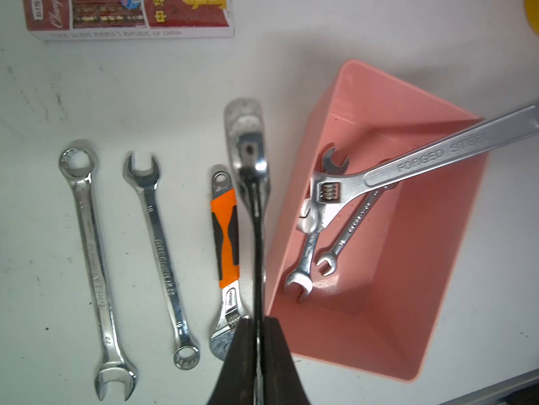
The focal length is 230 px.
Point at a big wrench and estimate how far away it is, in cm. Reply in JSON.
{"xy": [116, 367], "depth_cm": 25.2}
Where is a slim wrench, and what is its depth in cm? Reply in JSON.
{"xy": [493, 130], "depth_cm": 18.9}
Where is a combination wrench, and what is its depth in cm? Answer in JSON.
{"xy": [297, 277], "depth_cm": 26.9}
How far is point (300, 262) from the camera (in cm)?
27.0
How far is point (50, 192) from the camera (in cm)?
23.4
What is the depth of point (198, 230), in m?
0.255
